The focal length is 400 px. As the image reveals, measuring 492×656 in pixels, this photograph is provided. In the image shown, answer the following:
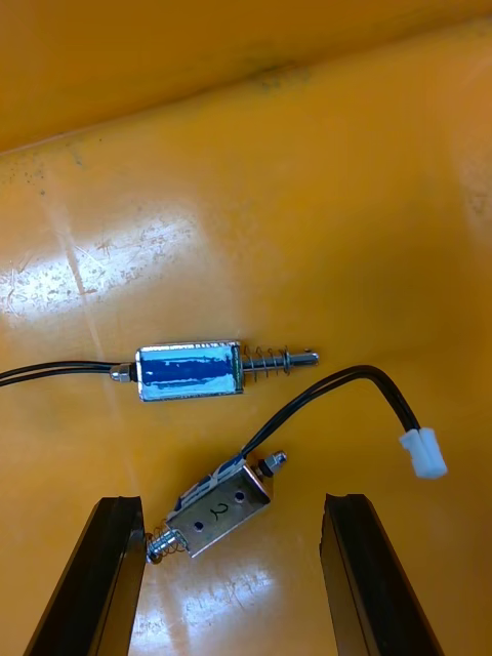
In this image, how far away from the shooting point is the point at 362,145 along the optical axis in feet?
0.403

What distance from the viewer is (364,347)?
12.7cm

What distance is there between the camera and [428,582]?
0.429ft

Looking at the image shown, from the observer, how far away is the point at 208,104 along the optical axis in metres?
0.123

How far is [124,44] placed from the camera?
3.92 inches

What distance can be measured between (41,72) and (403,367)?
0.131m

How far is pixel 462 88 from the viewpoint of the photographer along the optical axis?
0.121 metres

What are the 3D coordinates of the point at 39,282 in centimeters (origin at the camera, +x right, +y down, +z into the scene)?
(-6.3, -1.1, 12.9)

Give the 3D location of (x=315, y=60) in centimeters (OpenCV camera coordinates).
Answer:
(2.4, -7.8, 12.1)

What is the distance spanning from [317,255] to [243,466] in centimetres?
6.7

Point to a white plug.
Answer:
(422, 453)

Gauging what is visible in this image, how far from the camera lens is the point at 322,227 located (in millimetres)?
125

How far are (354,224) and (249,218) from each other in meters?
0.032

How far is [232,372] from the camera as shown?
118 millimetres

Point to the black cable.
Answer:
(333, 380)

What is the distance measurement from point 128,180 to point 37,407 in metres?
0.079
